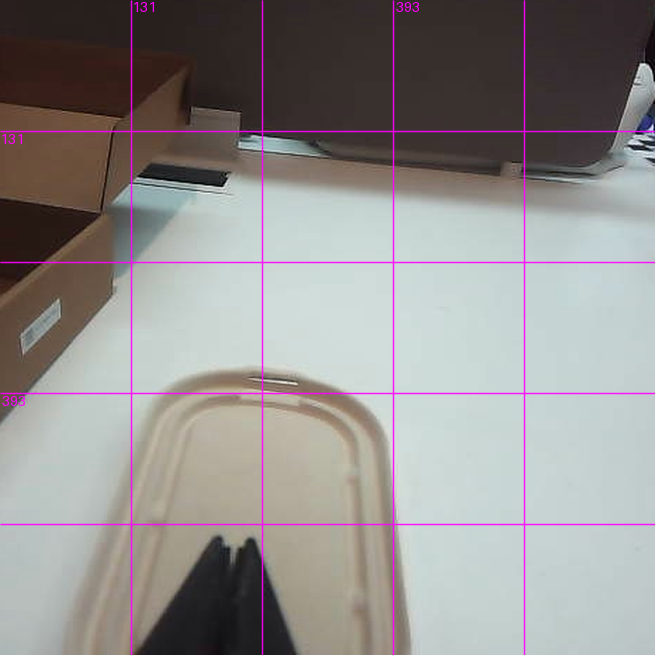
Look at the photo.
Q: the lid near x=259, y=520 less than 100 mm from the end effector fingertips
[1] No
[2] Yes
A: 1
